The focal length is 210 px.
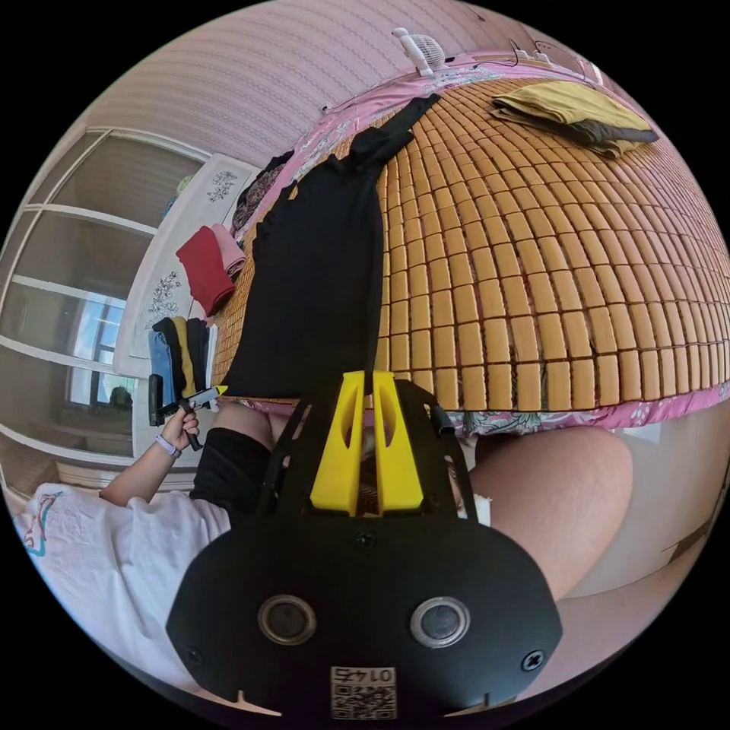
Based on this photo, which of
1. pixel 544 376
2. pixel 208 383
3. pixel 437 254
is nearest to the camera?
pixel 544 376

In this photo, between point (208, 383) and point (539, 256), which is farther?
point (208, 383)

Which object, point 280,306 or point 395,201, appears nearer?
point 395,201

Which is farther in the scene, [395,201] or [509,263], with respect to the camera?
[395,201]

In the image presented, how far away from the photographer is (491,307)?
155 mm

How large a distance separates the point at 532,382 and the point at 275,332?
0.369 meters

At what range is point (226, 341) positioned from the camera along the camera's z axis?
1.897ft

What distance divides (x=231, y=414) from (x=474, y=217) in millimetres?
596

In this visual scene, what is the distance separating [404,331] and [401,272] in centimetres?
7.0

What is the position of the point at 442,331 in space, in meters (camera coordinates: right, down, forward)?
(0.067, -0.034, 0.180)

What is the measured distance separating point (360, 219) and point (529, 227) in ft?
0.717

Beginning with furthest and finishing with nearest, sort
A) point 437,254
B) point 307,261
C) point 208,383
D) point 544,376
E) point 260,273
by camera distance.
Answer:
point 208,383
point 260,273
point 307,261
point 437,254
point 544,376

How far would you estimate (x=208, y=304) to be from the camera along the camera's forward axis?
2.056 ft

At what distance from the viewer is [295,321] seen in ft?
1.051

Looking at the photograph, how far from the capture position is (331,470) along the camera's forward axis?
0.066 metres

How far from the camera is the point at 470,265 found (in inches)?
6.68

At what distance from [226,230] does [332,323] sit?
2.642 feet

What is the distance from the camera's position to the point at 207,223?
37.28 inches

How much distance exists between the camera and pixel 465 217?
0.574 feet

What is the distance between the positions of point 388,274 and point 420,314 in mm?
69

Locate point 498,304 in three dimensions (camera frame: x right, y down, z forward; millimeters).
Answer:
(109, -55, 151)

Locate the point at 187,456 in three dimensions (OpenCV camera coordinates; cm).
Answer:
(-108.9, 52.0, 96.3)

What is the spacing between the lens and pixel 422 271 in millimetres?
199
